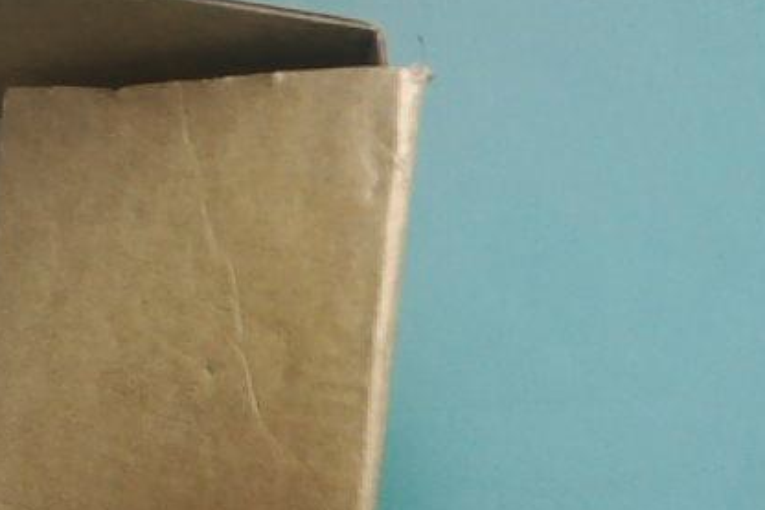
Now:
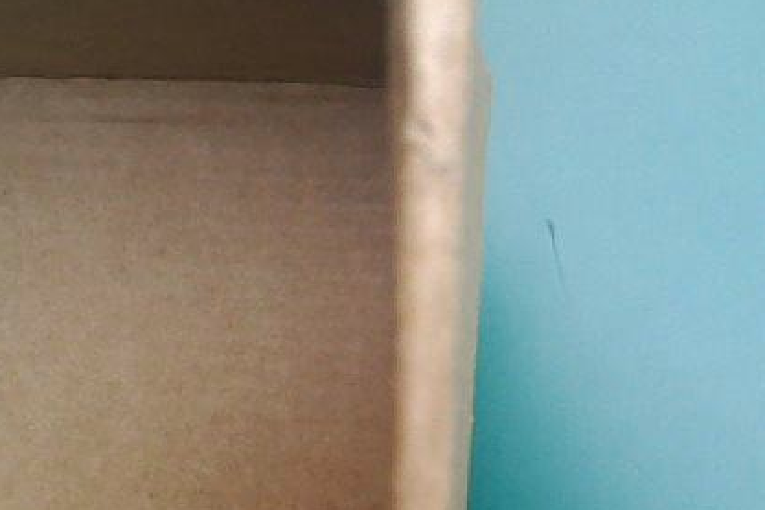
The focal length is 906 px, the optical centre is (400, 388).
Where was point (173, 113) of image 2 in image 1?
out of view
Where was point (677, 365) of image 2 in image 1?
[521, 193]
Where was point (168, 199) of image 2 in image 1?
out of view
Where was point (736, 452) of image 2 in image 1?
[564, 269]
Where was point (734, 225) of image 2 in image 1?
[569, 74]
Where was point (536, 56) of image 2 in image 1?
out of view
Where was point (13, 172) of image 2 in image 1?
out of view
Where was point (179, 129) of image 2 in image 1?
out of view
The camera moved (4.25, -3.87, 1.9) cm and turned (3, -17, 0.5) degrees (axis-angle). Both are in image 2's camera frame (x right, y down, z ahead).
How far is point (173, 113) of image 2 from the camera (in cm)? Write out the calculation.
Same point in image 1: out of view, so can't triangulate
Estimated depth: about 16.7 cm
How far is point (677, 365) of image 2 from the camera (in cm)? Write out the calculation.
Same point in image 1: (521, 193)
Lens distortion: small
Without the rotation = (521, 193) rotated by (-3, 17, -0.5) degrees = (810, 225)
Parallax in y = 225 - 365 = -140 px
Pixels from centre = 225 - 388 = -163 px
Depth = (focal length * move down - pixels from centre * move ahead) / parallax = (906 * (-3.87) - (-163) * 1.9) / (-140) = (-3506.22 - (-309.7)) / (-140) = -3196.52 / (-140) = 22.8 cm
